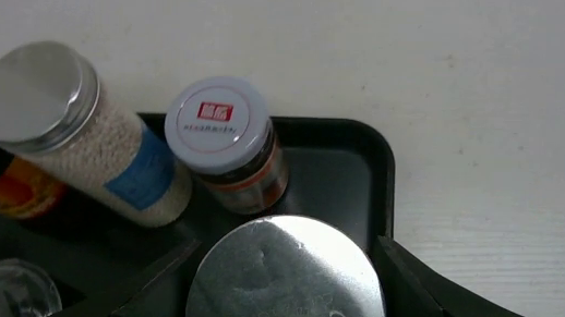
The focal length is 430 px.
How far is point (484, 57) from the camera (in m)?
0.359
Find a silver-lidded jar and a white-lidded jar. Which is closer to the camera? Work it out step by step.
Silver-lidded jar: pixel (44, 107), depth ~ 20.0 cm
White-lidded jar: pixel (218, 126), depth ~ 24.9 cm
Comparison: 20.0 < 24.9
Closer: silver-lidded jar
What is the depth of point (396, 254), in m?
0.123
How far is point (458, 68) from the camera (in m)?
0.357
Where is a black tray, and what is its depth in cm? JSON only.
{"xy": [341, 161], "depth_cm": 33.6}
